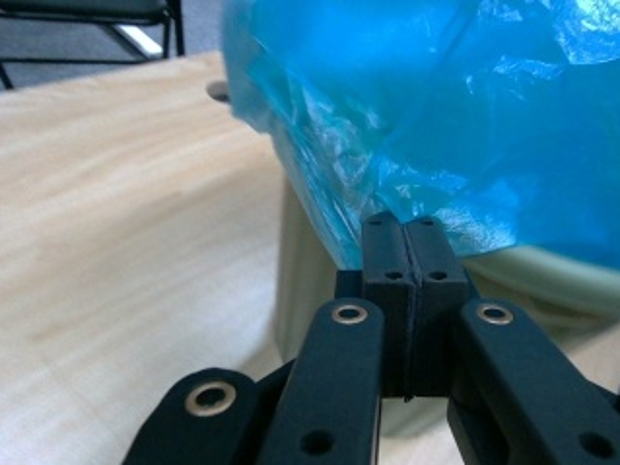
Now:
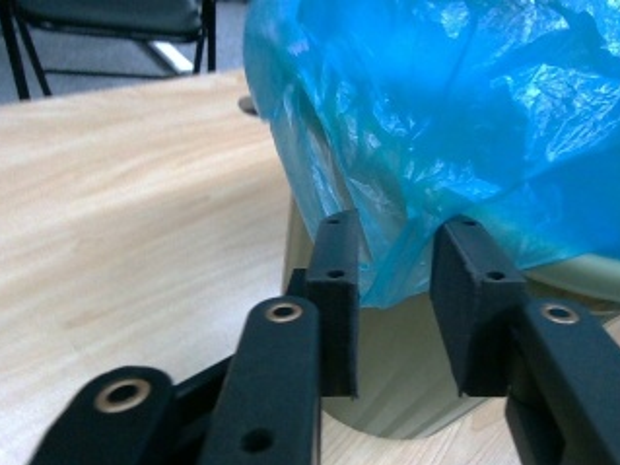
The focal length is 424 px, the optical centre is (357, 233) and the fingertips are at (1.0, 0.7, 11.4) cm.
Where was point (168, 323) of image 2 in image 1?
[143, 329]
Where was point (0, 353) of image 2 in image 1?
out of view
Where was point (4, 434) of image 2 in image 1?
out of view
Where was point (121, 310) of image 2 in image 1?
[93, 318]
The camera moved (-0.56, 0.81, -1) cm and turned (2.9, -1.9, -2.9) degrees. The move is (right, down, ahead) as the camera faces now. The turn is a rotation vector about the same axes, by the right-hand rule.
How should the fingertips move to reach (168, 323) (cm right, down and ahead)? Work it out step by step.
In image 1: (143, 329)
Lens distortion: small
With the camera's turn undone = (143, 329) rotated by (-2.9, 1.9, 2.9) degrees = (153, 339)
Parallax in y = 339 − 323 = 16 px
Pixels from centre = 339 − 233 = 106 px
Depth = (focal length × move down − pixels from centre × move ahead) / parallax = (424 × 0.81 − 106 × (-1)) / 16 = (343.44 − (-106)) / 16 = 449.44 / 16 = 28.1 cm
Right of the camera ≈ -12.7 cm
Down from the camera ≈ 6.0 cm
Offset = (right, down, depth) − fingertips = (-12.7, 6.0, 28.1) − (1.0, 0.7, 11.4) = (-13.7, 5.3, 16.7) cm
Between the fingers? no
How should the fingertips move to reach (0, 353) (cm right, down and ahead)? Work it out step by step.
In image 1: out of view, so can't triangulate
Depth ≈ 24.1 cm
Right of the camera ≈ -20.5 cm
Down from the camera ≈ 6.9 cm
Offset = (right, down, depth) − fingertips = (-20.5, 6.9, 24.1) − (1.0, 0.7, 11.4) = (-21.5, 6.2, 12.7) cm
Between the fingers? no
